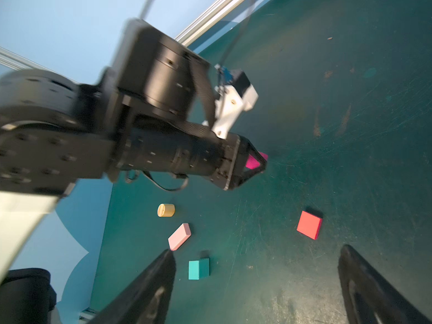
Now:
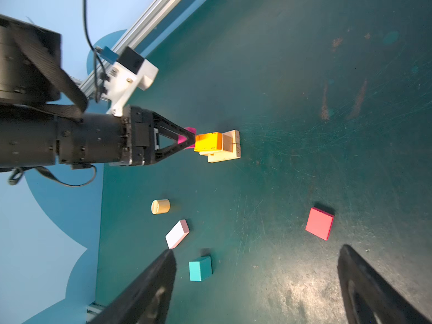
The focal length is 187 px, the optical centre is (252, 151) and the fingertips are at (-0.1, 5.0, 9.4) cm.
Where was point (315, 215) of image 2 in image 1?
[306, 217]
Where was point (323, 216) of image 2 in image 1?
[313, 219]
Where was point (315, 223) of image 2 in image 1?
[305, 225]
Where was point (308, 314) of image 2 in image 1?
[297, 312]
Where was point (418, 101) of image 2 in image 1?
[391, 123]
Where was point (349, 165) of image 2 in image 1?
[335, 174]
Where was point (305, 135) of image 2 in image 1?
[300, 149]
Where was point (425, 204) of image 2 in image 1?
[398, 208]
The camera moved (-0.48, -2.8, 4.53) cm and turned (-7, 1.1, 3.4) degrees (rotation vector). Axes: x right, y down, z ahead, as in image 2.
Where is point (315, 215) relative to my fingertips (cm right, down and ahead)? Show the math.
Match in image 1: (306, 217)
Lens distortion: small
With the camera's turn undone = (306, 217) rotated by (7, -1.1, -3.4) degrees = (303, 189)
Shift in y = 189 - 215 = -26 px
Pixels from centre = 189 - 151 = 38 px
Depth = (focal length * move down - pixels from centre * move ahead) / shift = (187 * (-2.8) - 38 * 4.53) / (-26) = (-523.6 - 172.14) / (-26) = -695.74 / (-26) = 26.8 cm
Right of the camera ≈ 9.1 cm
Down from the camera ≈ 8.5 cm
From the fingertips = (right, down, depth) - fingertips = (9.1, 8.5, 26.8) - (-0.1, 5.0, 9.4) = (9.2, 3.5, 17.4) cm
Would the fingertips close on that exact spot? no
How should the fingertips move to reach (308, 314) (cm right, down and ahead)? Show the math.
Match in image 1: (297, 312)
Lens distortion: small
With the camera's turn undone = (297, 312) rotated by (7, -1.1, -3.4) degrees = (297, 273)
Shift in y = 273 - 314 = -41 px
Pixels from centre = 273 - 151 = 122 px
Depth = (focal length * move down - pixels from centre * move ahead) / shift = (187 * (-2.8) - 122 * 4.53) / (-41) = (-523.6 - 552.66) / (-41) = -1076.26 / (-41) = 26.3 cm
Right of the camera ≈ 7.9 cm
Down from the camera ≈ 21.5 cm
From the fingertips = (right, down, depth) - fingertips = (7.9, 21.5, 26.3) - (-0.1, 5.0, 9.4) = (8.0, 16.5, 16.9) cm
Would the fingertips close on that exact spot? no
